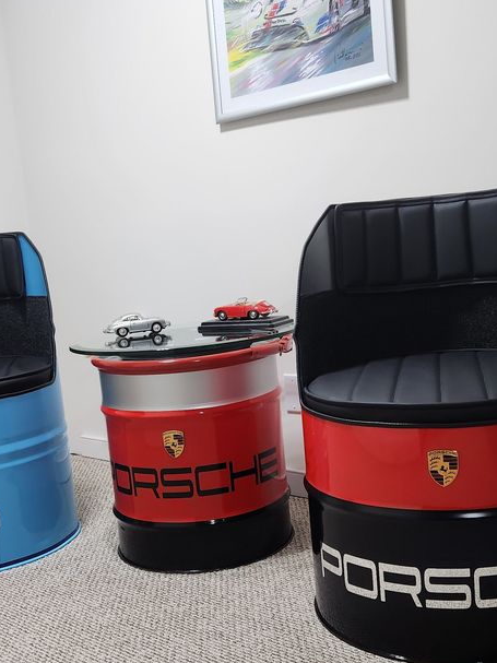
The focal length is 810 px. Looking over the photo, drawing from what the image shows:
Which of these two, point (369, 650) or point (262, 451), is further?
point (262, 451)

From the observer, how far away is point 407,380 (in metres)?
1.64

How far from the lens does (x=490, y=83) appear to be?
207 cm

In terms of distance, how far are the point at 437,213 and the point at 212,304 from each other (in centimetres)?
110

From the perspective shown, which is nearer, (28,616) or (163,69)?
(28,616)

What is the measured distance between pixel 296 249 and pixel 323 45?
0.59 metres

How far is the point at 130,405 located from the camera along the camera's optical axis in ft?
6.87

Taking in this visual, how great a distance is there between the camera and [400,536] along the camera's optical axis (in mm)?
1503

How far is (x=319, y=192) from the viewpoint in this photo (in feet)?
8.12

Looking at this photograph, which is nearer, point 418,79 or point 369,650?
point 369,650

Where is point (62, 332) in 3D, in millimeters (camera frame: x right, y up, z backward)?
(-781, -6, -3388)

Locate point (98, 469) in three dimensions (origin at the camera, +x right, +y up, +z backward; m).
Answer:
(-0.59, -0.54, -3.16)

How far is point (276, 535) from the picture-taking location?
2.19 metres

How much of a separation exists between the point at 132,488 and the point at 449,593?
3.06 ft

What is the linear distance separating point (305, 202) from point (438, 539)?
131 cm

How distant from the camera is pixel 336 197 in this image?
8.00 feet

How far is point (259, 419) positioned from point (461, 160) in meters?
0.86

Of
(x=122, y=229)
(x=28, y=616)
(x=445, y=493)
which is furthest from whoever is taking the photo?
(x=122, y=229)

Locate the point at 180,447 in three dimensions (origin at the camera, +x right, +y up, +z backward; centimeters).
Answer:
(-17, -30, -205)

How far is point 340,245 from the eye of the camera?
1.89 meters

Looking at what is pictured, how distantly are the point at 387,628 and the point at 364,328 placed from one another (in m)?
0.69

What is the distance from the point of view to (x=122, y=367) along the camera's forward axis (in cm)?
208

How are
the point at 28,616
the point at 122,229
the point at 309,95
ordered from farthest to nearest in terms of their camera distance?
the point at 122,229 → the point at 309,95 → the point at 28,616
